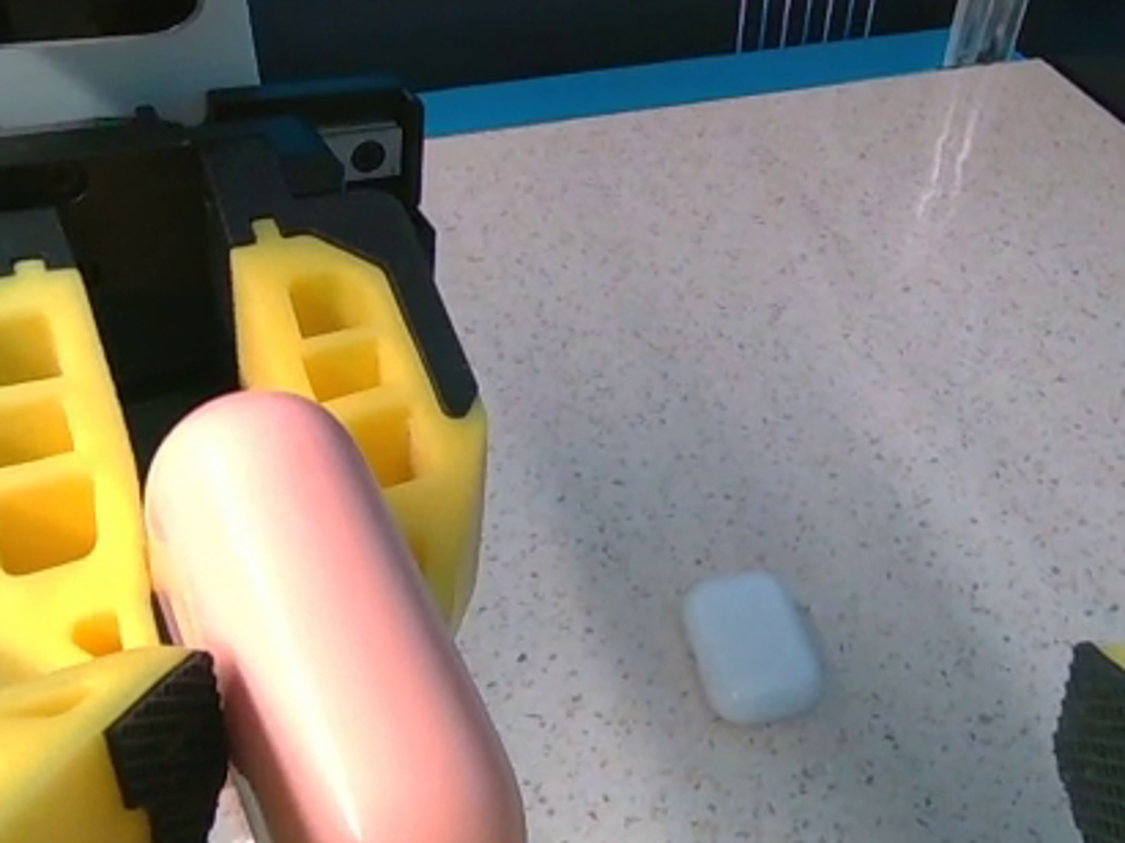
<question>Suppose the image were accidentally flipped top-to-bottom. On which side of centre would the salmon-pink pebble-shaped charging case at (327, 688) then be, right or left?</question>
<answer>left</answer>
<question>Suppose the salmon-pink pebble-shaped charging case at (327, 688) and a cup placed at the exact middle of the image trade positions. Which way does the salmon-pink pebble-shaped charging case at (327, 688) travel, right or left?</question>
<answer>right</answer>
